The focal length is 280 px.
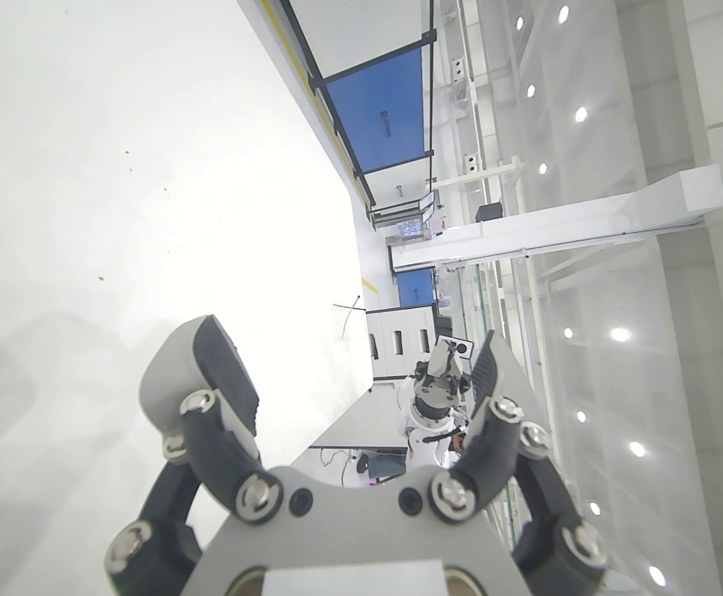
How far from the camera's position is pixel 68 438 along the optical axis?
0.388ft

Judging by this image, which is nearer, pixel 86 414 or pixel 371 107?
pixel 86 414

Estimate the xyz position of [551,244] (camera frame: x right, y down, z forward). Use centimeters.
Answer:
(248.5, -69.7, 347.4)

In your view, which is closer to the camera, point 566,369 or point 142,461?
point 142,461

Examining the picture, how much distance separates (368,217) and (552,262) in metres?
3.14

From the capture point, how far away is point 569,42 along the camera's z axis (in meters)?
3.68

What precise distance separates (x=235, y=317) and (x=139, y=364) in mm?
94

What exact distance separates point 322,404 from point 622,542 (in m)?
5.12

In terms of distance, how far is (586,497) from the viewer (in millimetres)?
3551

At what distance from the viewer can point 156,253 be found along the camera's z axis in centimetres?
18.1

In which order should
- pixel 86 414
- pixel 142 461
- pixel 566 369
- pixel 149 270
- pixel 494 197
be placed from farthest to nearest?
1. pixel 494 197
2. pixel 566 369
3. pixel 149 270
4. pixel 142 461
5. pixel 86 414

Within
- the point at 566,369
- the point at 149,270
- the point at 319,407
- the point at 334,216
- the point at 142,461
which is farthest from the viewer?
the point at 566,369

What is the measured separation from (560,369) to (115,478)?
5350 millimetres

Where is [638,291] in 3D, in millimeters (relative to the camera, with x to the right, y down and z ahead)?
(3120, -70, 2923)

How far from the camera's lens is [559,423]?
4.16 meters

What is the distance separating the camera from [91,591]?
4.28 inches

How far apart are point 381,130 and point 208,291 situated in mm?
2847

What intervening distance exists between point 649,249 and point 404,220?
2.80m

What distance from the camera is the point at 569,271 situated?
399.5cm

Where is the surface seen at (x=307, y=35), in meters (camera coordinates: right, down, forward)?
(-0.347, -1.663, 1.749)

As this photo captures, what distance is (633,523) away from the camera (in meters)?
2.80

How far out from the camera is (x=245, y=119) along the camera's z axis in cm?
30.7

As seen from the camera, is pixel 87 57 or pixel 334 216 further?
pixel 334 216
